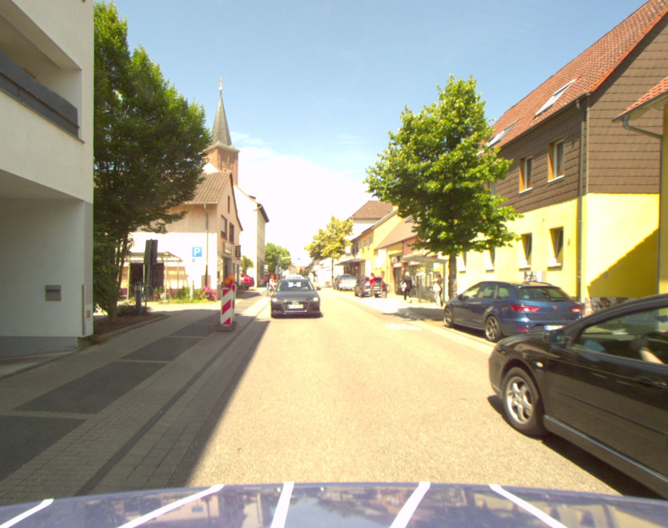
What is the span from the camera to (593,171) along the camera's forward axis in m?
13.2

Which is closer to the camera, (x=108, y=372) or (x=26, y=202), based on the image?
(x=108, y=372)

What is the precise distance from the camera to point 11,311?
7.20 m

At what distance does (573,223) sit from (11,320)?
15589mm

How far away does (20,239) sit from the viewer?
729 cm

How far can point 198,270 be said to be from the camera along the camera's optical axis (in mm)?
21754

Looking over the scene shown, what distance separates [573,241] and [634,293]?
2.21 m

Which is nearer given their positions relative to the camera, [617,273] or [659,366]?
[659,366]

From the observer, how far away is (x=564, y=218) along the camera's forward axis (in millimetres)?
14253

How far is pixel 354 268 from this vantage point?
191 ft

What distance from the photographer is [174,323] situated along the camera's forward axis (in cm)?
1222

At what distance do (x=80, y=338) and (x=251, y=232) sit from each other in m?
40.7

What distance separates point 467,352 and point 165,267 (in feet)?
57.7

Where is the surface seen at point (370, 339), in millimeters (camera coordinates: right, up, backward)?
(878, -2002, -10573)

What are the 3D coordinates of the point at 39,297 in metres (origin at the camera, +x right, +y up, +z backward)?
(-5.84, -0.67, -7.28)

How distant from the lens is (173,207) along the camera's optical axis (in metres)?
11.7

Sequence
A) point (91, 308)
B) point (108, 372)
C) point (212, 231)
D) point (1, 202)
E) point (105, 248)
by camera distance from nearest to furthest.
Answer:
1. point (108, 372)
2. point (1, 202)
3. point (91, 308)
4. point (105, 248)
5. point (212, 231)

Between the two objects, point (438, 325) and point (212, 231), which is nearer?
point (438, 325)

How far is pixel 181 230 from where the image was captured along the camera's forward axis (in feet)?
72.1

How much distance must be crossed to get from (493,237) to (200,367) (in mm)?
9840

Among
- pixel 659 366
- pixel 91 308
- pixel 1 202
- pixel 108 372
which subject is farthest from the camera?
pixel 91 308

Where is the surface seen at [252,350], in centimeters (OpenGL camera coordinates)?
(-188, -194, -870)

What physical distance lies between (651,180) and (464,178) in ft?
18.3
